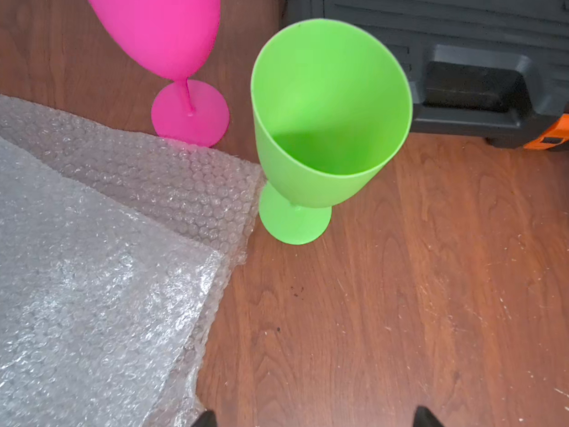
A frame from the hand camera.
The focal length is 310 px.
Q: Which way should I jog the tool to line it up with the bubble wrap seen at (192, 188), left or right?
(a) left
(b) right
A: a
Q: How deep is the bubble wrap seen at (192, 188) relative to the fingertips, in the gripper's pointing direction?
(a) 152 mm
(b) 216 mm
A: b
